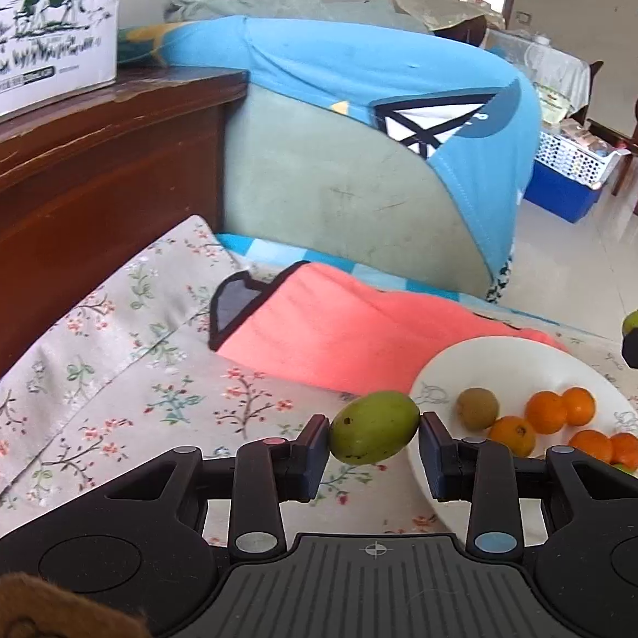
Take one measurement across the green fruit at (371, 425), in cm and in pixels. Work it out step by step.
Actual span ~ 2.3 cm
Opposite edges: (360, 398), (386, 457)
Span in the image = sqrt((386 - 360)**2 + (457 - 398)**2) = 64 px
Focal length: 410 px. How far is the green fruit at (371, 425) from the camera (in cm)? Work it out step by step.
Distance = focal length * actual span / span in the image = 410 * 2.3 / 64 = 14.7 cm
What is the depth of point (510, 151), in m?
0.334
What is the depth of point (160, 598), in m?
0.044
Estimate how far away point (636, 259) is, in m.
1.503
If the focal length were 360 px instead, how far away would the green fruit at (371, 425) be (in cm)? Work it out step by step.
Distance = focal length * actual span / span in the image = 360 * 2.3 / 64 = 12.9 cm
